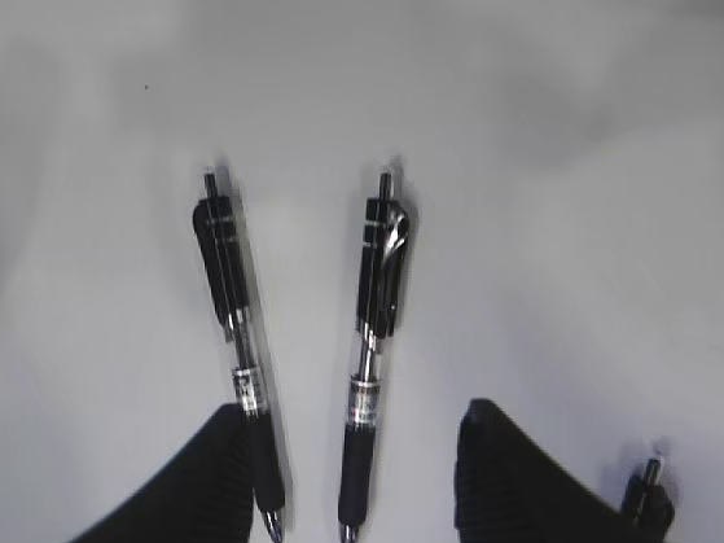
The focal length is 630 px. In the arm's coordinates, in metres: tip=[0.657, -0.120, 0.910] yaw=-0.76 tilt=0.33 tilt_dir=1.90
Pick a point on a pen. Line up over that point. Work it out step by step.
Pen: pixel (215, 227)
Going straight down, the gripper lands at: (435, 273)
Offset right in the picture: about -0.082 m
Offset up in the picture: about 0.013 m
Picture right, in the arm's axes = (cos(yaw), sin(yaw)) = (cos(-0.76), sin(-0.76)) = (0.725, -0.689)
Picture up, in the arm's axes = (-sin(yaw), cos(yaw)) = (0.689, 0.725)
Move = offset right * picture right + offset up * picture up = -0.082 * (0.725, -0.689) + 0.013 * (0.689, 0.725) = (-0.050, 0.066) m
Target = tip + move = (0.657, -0.120) + (-0.050, 0.066) = (0.607, -0.054) m
Distance to move = sqrt((-0.050)^2 + 0.066^2) = 0.083 m
Lined up to begin with (within 0.02 m)? 0.083 >= 0.02, so no
